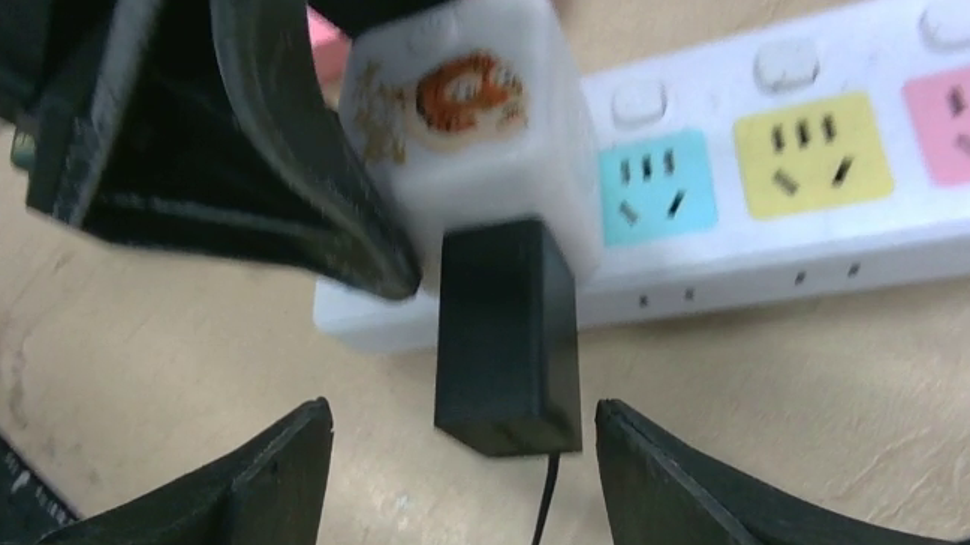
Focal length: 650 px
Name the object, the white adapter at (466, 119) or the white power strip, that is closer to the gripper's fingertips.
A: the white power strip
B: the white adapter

B

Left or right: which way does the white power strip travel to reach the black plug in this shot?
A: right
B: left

B

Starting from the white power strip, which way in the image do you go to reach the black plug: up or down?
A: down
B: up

A

